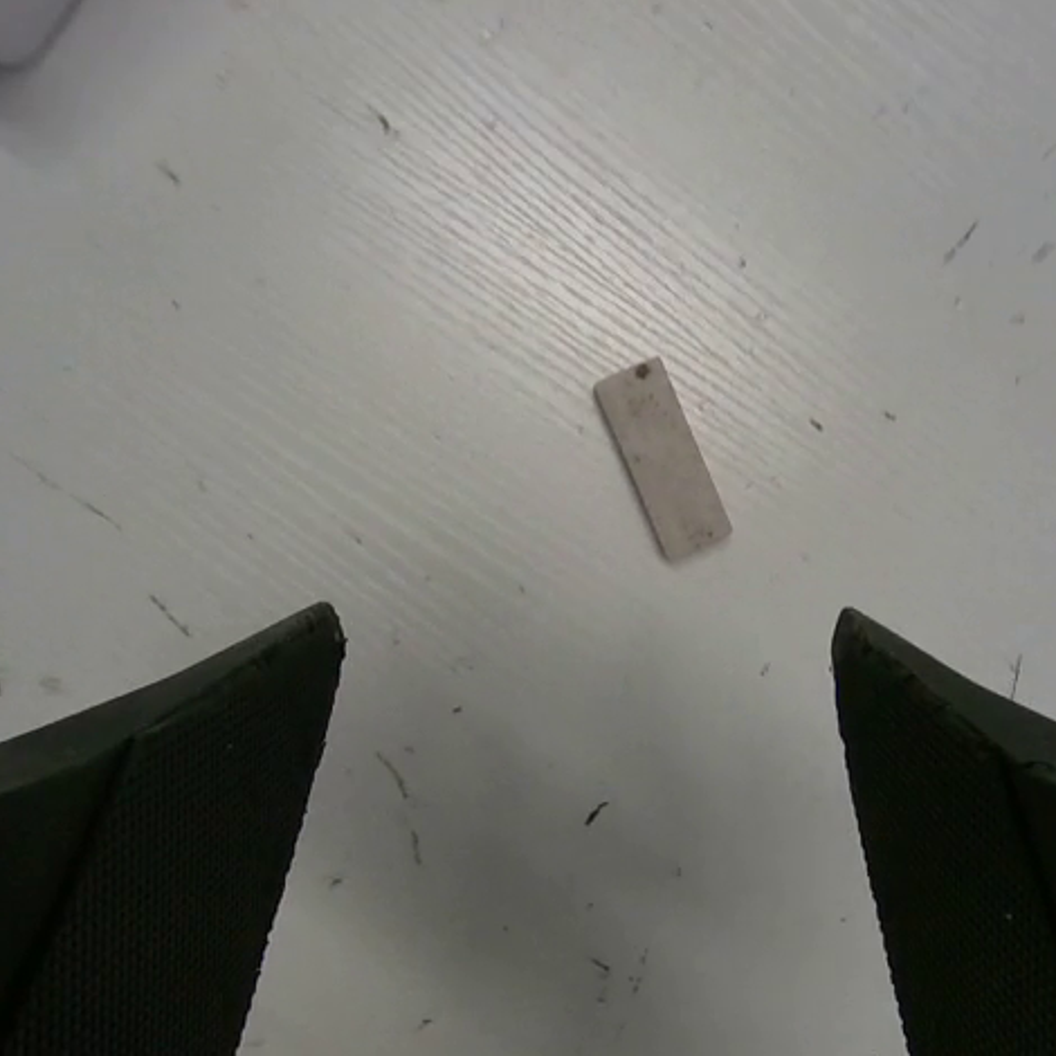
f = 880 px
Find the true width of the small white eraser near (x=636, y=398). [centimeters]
Around 2.0 cm.

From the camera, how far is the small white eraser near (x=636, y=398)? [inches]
Around 9.6 in.

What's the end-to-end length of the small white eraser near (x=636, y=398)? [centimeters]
Around 5.4 cm.

